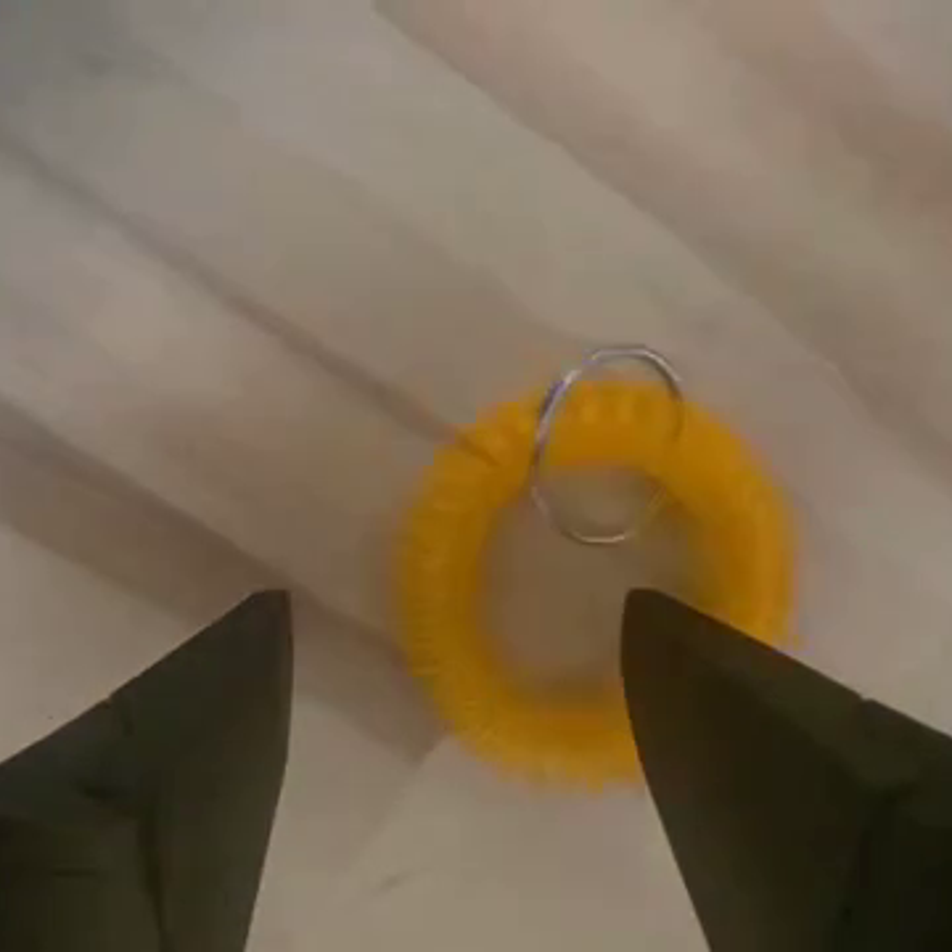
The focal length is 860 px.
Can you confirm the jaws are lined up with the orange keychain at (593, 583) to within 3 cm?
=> Yes
